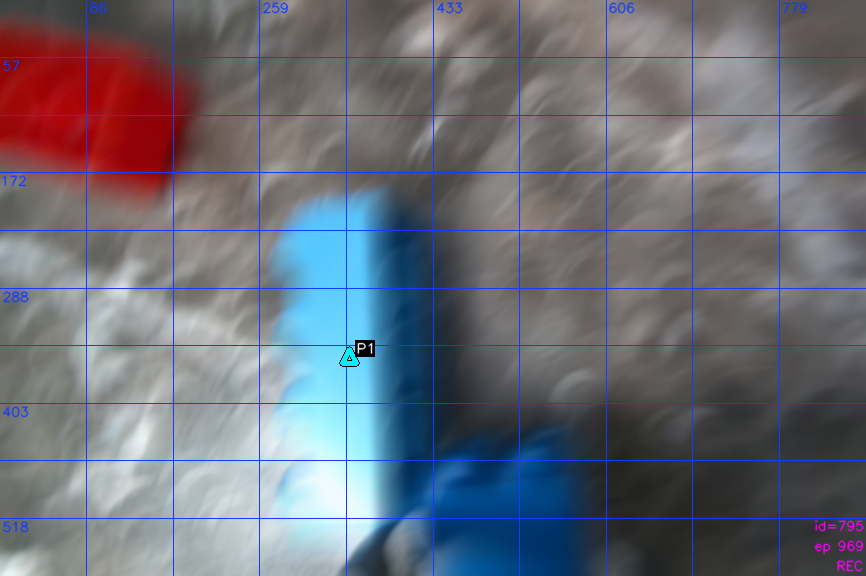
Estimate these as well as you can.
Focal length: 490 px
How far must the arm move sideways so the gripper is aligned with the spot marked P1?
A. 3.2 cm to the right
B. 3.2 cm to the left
B
